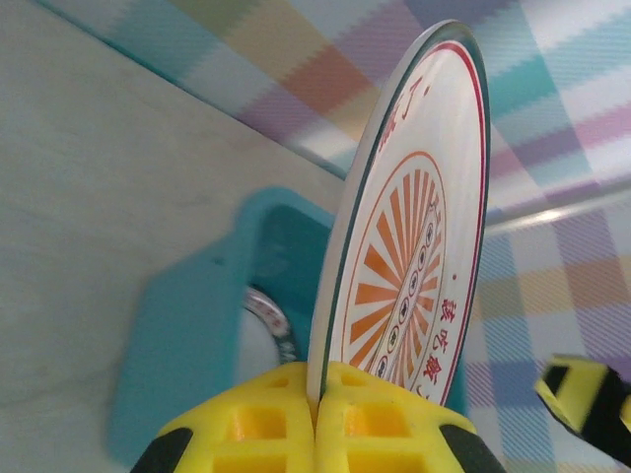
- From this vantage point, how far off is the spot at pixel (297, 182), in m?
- 0.596 metres
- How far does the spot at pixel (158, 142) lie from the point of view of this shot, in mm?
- 427 millimetres
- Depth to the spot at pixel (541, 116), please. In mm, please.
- 554 millimetres
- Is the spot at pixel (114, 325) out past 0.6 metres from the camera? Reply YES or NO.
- NO
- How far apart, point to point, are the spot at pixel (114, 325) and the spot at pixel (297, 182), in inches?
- 13.3 inches
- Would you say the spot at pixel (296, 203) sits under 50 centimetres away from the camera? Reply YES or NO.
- YES
